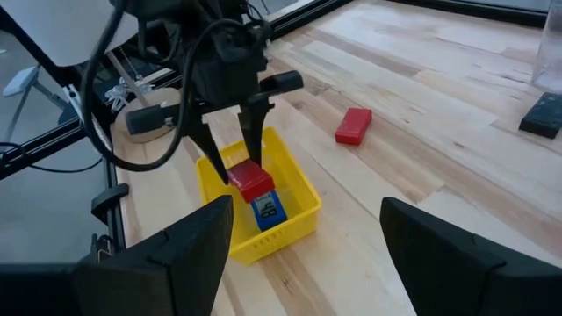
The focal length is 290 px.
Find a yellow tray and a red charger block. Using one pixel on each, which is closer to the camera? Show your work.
Yellow tray: pixel (255, 244), depth ≈ 27.7 cm
Red charger block: pixel (349, 132), depth ≈ 39.5 cm
Depths: 27.7 < 39.5
Answer: yellow tray
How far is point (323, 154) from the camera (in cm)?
40.3
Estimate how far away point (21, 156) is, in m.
0.606
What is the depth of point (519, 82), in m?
0.399
